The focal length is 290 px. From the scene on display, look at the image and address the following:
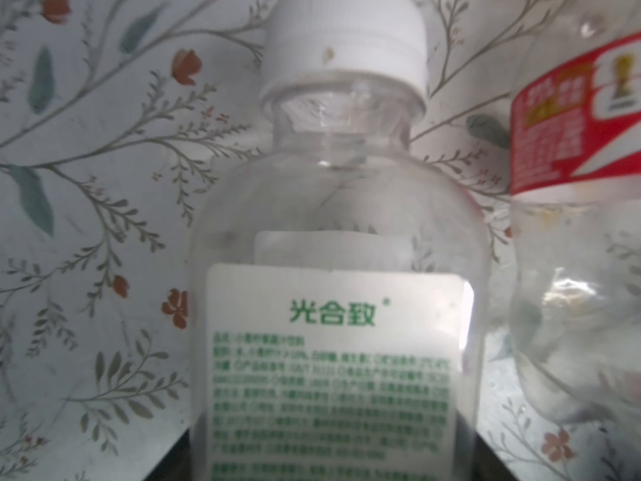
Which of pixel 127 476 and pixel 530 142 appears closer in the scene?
pixel 530 142

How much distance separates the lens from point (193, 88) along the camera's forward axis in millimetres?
135

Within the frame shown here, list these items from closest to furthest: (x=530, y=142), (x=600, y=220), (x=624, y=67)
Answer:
(x=624, y=67), (x=530, y=142), (x=600, y=220)

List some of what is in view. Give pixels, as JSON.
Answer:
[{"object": "clear white-capped bottle", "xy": [332, 261]}]

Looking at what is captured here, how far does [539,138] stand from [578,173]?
0.015m

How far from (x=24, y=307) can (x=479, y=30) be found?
0.245 m

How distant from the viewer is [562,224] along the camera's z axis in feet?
0.381

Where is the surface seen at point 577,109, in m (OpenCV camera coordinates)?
(0.067, -0.032, 0.073)

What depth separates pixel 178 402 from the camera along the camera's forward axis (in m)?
0.138

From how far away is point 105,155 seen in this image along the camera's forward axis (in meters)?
0.141

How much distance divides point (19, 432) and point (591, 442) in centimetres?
26.7

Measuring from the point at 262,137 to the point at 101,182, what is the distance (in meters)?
0.082

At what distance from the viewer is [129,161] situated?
14.0 centimetres

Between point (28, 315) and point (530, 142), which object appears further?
point (28, 315)

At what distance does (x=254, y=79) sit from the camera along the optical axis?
0.132 meters

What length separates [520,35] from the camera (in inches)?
4.63

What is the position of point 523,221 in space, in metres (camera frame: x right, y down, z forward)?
(0.085, -0.008, 0.118)

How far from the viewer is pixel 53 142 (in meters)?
0.145
